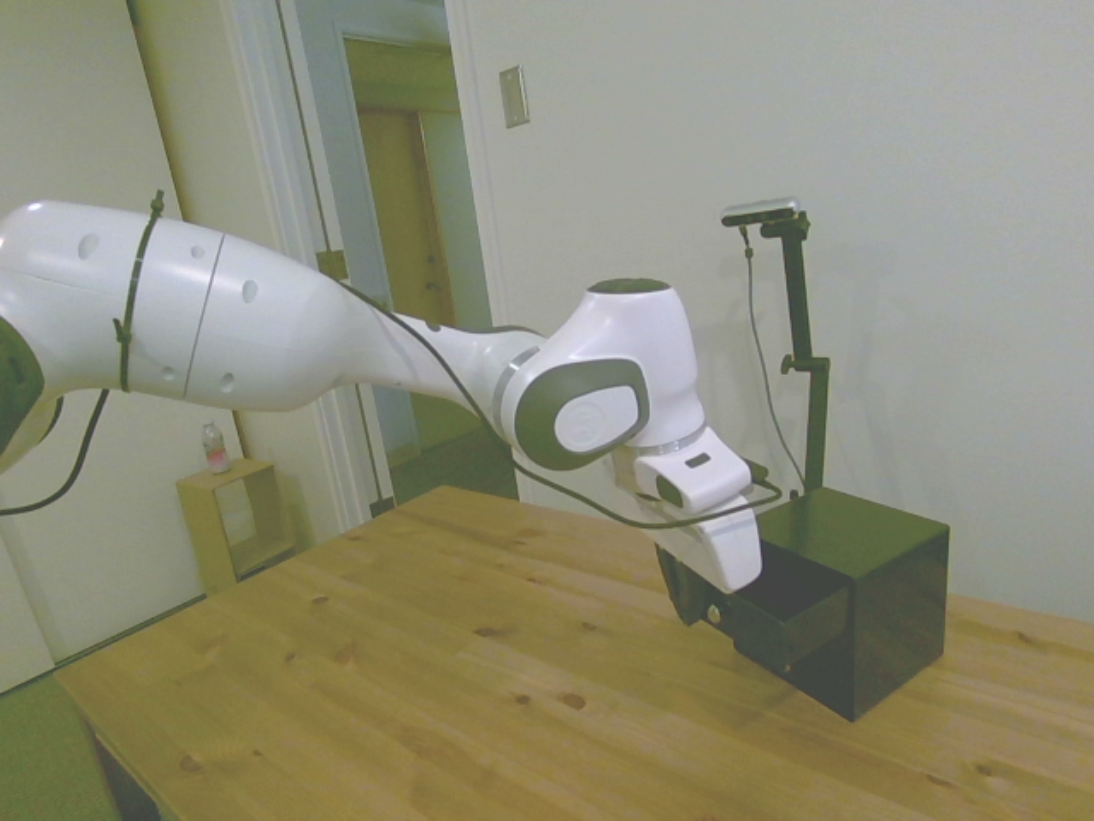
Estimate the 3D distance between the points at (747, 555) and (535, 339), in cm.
24.6
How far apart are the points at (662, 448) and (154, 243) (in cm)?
38.1
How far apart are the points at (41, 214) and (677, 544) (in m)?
0.506
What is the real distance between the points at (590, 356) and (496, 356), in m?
0.095
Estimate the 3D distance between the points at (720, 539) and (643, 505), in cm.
11.6
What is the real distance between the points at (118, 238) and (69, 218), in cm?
2.7
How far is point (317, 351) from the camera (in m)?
0.424
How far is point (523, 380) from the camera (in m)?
0.504
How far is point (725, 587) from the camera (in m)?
0.549
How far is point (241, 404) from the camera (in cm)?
42.1
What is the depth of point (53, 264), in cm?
35.4
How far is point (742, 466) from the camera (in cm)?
54.5
